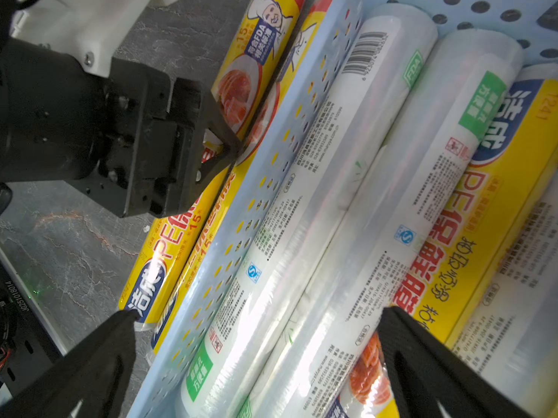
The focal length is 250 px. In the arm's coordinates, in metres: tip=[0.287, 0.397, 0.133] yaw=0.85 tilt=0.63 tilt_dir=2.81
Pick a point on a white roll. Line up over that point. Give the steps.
White roll: at (470, 71)
Spot straight below the gripper: (288, 280)
Error right in the picture ≈ 0.107 m
Error up in the picture ≈ 0.117 m
Picture right, in the arm's axes = (cos(yaw), sin(yaw)) = (cos(0.85), sin(0.85)) = (0.660, 0.751)
Picture up, in the arm's axes = (-sin(yaw), cos(yaw)) = (-0.751, 0.660)
Move = error right * picture right + error up * picture up = 0.107 * (0.660, 0.751) + 0.117 * (-0.751, 0.660) = (-0.017, 0.158) m
Target = tip + move = (0.287, 0.397) + (-0.017, 0.158) = (0.270, 0.555) m
Distance to move = sqrt((-0.017)^2 + 0.158^2) = 0.159 m
Lined up before moving (within 0.02 m)? 0.159 >= 0.02, so no
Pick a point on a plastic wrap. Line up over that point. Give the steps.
Plastic wrap: at (548, 306)
Spot straight below the gripper: (288, 280)
Error right in the picture ≈ 0.135 m
Error up in the picture ≈ -0.002 m
Picture right, in the arm's axes = (cos(yaw), sin(yaw)) = (cos(0.85), sin(0.85)) = (0.660, 0.751)
Picture up, in the arm's axes = (-sin(yaw), cos(yaw)) = (-0.751, 0.660)
Move = error right * picture right + error up * picture up = 0.135 * (0.660, 0.751) + (-0.002) * (-0.751, 0.660) = (0.091, 0.100) m
Target = tip + move = (0.287, 0.397) + (0.091, 0.100) = (0.378, 0.497) m
Distance to move = sqrt(0.091^2 + 0.100^2) = 0.135 m
Lined up before moving (within 0.02 m)? 0.135 >= 0.02, so no
